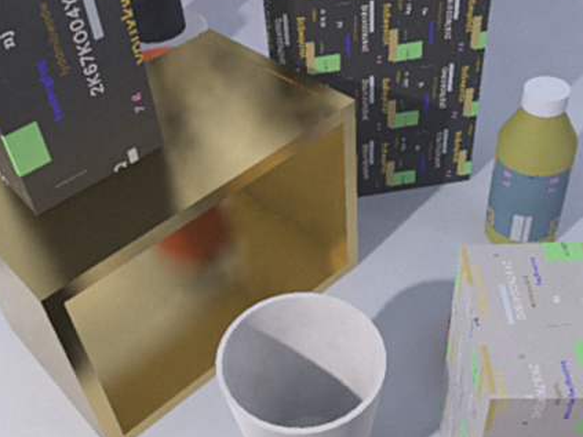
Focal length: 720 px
The difference in camera distance, the cup at pixel <303, 386> minus the box at pixel <32, 31>, is 4.2 inches.
The difference in camera distance, the spot at <110, 342> minus the spot at <91, 68>, is 5.4 inches.
The difference in camera distance, the bottle at pixel <532, 166> minus the spot at <345, 326>, is 3.9 inches.
